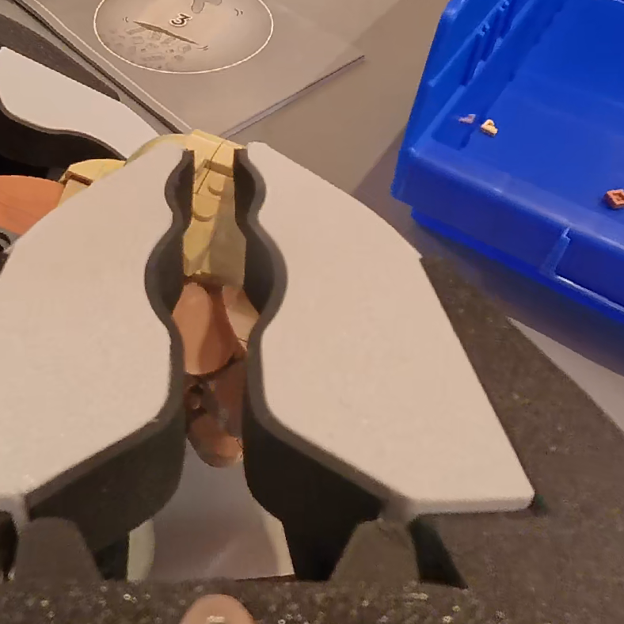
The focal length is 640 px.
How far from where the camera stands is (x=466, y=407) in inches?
3.13

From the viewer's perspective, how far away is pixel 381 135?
0.324 metres

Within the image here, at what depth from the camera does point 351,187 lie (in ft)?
0.984

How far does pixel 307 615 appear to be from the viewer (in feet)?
0.187

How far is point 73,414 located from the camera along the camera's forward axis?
7.1 cm

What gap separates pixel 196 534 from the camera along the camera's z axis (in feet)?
0.685

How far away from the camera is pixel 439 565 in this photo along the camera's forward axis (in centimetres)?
6.8

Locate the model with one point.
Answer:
[209, 178]

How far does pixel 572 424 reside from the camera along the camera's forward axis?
0.080 metres
